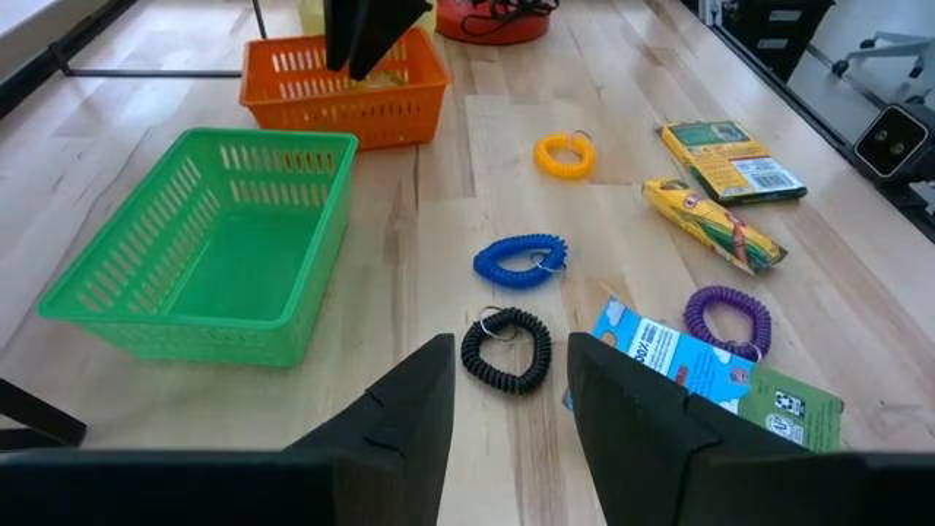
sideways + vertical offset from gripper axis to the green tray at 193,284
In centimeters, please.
In the tool frame, pointing the fingers straight at the green tray at 193,284 calls for a shift of 18 cm to the left and 5 cm down.
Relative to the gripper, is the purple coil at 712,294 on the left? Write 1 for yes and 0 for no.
0
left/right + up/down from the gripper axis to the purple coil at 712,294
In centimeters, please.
You'd move 14 cm to the right and 6 cm down.
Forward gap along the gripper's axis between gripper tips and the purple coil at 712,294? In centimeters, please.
Estimated 17 cm.
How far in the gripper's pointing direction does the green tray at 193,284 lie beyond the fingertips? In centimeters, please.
17 cm forward.
